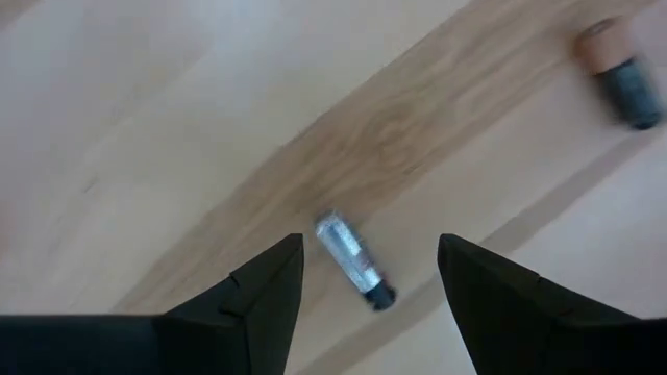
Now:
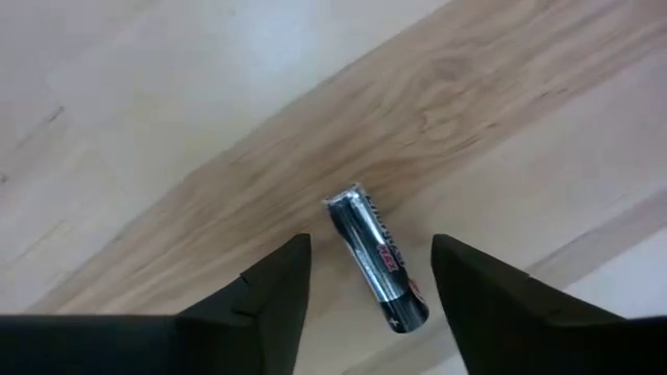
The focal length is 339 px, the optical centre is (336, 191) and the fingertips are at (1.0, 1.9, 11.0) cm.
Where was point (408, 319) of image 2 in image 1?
[382, 301]
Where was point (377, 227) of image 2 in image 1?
[353, 241]
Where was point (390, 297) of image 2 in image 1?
[367, 288]
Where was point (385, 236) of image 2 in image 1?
[359, 246]
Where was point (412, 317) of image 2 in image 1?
[385, 299]
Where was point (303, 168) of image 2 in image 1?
[292, 200]
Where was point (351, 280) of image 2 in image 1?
[337, 277]
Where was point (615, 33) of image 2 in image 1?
[518, 74]
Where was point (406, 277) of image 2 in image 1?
[378, 273]
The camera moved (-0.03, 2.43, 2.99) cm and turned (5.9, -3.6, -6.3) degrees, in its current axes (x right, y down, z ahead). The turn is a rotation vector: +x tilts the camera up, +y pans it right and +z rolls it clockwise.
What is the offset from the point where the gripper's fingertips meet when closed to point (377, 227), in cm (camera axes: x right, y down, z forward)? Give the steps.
In image 1: (353, 241)
Lens distortion: small
With the camera's turn undone = (353, 241) rotated by (-5.9, 3.6, 6.3) degrees = (367, 280)
Parallax in y = 280 - 227 = 53 px
Pixels from centre = 280 - 191 = 89 px
Depth = (focal length * move down - pixels from centre * move ahead) / parallax = (339 * 2.43 - 89 * 2.99) / 53 = (823.77 - 266.11) / 53 = 557.66 / 53 = 10.5 cm
Right of the camera = (x - centre x) * depth / focal length = (377 - 336) * 10.5 / 339 = 1.3 cm
Down from the camera = (y - centre y) * depth / focal length = (227 - 191) * 10.5 / 339 = 1.1 cm
Offset = (right, down, depth) - fingertips = (1.3, 1.1, 10.5) - (1.0, 1.9, 11.0) = (0.3, -0.8, -0.5) cm
If I closed now, would that point be between the fingertips? yes
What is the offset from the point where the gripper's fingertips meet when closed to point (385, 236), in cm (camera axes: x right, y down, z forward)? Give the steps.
In image 1: (359, 246)
Lens distortion: small
With the camera's turn undone = (359, 246) rotated by (-5.9, 3.6, 6.3) degrees = (373, 286)
Parallax in y = 286 - 236 = 50 px
Pixels from centre = 286 - 191 = 95 px
Depth = (focal length * move down - pixels from centre * move ahead) / parallax = (339 * 2.43 - 95 * 2.99) / 50 = (823.77 - 284.05) / 50 = 539.72 / 50 = 10.8 cm
Right of the camera = (x - centre x) * depth / focal length = (385 - 336) * 10.8 / 339 = 1.6 cm
Down from the camera = (y - centre y) * depth / focal length = (236 - 191) * 10.8 / 339 = 1.4 cm
Offset = (right, down, depth) - fingertips = (1.6, 1.4, 10.8) - (1.0, 1.9, 11.0) = (0.6, -0.5, -0.2) cm
If I closed now, would that point be between the fingertips? yes
